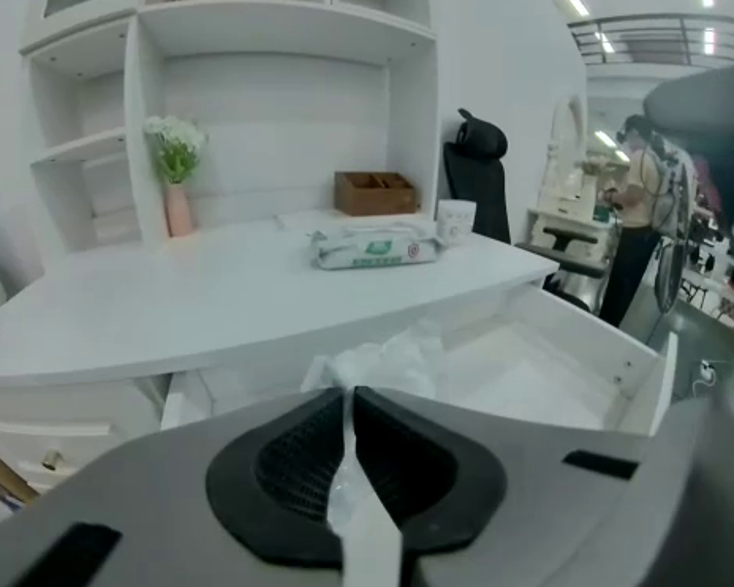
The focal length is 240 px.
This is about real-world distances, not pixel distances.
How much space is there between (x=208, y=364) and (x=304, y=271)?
0.170m

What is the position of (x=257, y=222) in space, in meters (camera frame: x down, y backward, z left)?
(-0.193, -0.590, 0.298)

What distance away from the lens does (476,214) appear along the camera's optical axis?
0.825 meters

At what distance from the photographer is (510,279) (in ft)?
0.997

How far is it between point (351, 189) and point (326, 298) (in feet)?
1.383

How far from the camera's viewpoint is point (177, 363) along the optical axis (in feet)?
0.494

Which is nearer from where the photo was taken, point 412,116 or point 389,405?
point 389,405

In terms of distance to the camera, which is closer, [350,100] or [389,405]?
[389,405]

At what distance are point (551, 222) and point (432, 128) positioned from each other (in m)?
1.147

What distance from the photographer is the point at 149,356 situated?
143mm

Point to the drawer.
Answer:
(589, 352)

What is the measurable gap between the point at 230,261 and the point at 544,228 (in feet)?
3.967

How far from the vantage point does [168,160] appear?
368mm

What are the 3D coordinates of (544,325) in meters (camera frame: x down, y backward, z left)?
(0.060, -0.379, -0.320)

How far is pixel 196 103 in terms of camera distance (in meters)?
0.425

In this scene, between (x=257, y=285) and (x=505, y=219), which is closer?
(x=257, y=285)

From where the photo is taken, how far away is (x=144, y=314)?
18.9cm

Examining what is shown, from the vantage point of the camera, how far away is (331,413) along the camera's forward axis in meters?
0.096
